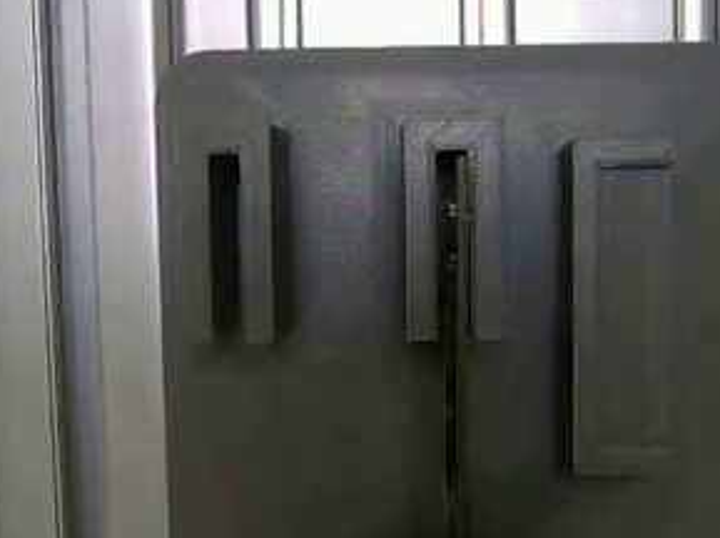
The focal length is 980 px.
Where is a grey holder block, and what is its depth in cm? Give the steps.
Location: (621, 178)
Opposite edges: (621, 140), (621, 474)
Size in the image = 474 − 140 = 334 px
Real size ≈ 5.7 cm
Distance = focal length × real size ÷ size in the image = 980 × 5.7 ÷ 334 = 16.7 cm
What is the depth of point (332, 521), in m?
0.179
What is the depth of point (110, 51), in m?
0.182
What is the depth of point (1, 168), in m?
0.184
